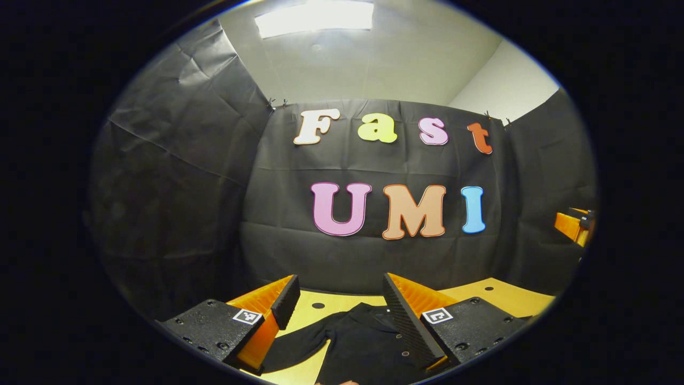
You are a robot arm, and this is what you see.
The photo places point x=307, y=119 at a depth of 1019 mm.
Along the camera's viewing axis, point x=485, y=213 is 661 mm out.
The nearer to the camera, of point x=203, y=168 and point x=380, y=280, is point x=203, y=168.
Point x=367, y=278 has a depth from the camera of 713 mm.
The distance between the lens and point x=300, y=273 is 741 mm.
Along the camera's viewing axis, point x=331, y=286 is 719 mm out.
